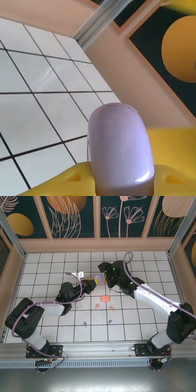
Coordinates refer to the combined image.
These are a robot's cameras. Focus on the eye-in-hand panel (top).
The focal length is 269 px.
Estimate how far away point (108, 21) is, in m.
0.807
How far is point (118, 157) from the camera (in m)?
0.079
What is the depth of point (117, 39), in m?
0.799
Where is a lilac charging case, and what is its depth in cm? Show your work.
Position in the image: (121, 169)
Edges: (94, 176), (154, 169)
Apparent size = √((154 - 94)² + (176 - 169)²) = 60 px
Physical size ≈ 1.8 cm
Distance = focal length × physical size / apparent size = 269 × 1.8 / 60 = 8.1 cm
